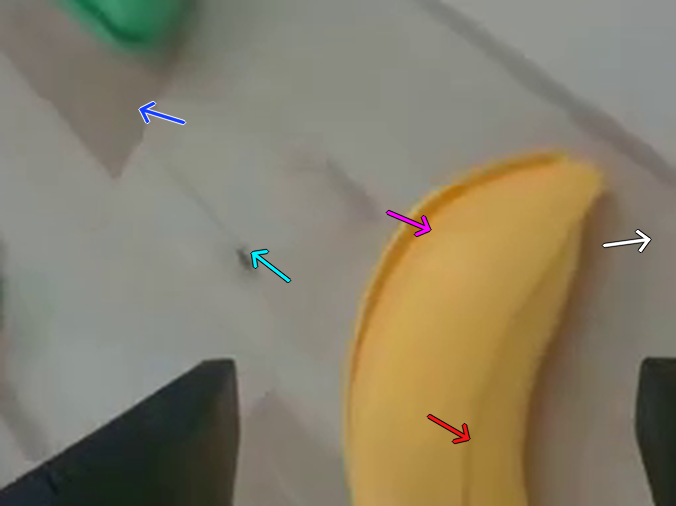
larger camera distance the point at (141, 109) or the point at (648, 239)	the point at (141, 109)
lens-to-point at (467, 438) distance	0.151 m
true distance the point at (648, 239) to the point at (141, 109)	0.138 m
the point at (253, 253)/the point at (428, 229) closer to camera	the point at (428, 229)
